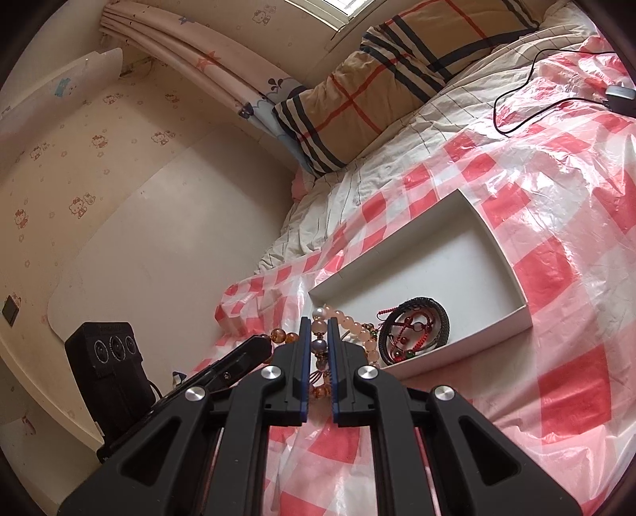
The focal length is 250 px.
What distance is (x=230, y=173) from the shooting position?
1.07m

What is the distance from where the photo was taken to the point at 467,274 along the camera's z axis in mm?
219

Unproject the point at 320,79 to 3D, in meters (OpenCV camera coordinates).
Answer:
(0.005, -0.817, 0.838)

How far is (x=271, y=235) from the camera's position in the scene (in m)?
1.09

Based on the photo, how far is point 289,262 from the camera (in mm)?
732

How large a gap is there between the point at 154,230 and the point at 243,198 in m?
0.44

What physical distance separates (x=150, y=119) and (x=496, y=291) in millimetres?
1478

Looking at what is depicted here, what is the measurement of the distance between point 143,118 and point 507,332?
1510 millimetres

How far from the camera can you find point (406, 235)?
0.31 metres

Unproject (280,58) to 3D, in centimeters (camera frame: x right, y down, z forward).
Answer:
(-18.0, -95.1, 80.6)

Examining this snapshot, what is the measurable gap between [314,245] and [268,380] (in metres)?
0.64

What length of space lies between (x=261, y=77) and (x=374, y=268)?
1.04m

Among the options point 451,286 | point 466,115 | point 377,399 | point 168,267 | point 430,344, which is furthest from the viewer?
point 168,267

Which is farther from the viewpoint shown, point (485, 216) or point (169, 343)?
point (169, 343)

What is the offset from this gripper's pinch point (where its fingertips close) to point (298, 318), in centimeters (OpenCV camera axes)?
(-3.8, 5.7, 30.0)

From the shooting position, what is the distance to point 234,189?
3.449ft

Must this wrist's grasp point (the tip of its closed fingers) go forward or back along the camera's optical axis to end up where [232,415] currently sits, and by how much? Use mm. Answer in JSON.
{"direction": "back", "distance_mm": 72}

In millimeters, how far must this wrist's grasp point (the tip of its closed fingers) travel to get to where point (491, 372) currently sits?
139

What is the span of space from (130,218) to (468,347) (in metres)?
1.04

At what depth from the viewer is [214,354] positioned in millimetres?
627

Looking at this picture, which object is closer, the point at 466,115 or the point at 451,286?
the point at 451,286

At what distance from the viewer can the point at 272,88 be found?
0.87 m

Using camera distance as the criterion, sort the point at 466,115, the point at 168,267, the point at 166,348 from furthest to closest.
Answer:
the point at 168,267
the point at 166,348
the point at 466,115

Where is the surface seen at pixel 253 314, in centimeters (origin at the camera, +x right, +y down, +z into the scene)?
(-16.2, 11.9, 57.4)

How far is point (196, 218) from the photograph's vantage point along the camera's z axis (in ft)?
2.95

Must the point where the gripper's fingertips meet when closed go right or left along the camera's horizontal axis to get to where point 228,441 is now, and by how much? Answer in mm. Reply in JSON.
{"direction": "left", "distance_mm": 24}

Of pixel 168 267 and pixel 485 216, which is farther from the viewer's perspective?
pixel 168 267
